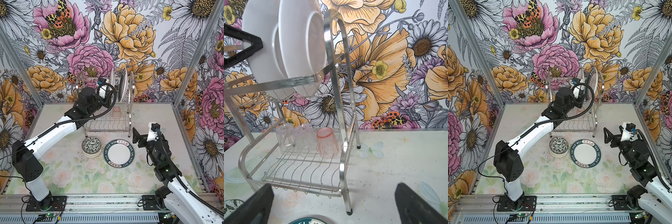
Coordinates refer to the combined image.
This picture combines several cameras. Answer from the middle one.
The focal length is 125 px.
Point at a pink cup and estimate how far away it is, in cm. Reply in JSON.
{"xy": [327, 142], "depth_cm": 40.0}
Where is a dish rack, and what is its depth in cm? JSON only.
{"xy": [294, 80], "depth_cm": 18.1}
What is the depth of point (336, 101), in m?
0.26
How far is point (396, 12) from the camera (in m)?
0.40
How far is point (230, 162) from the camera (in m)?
0.60
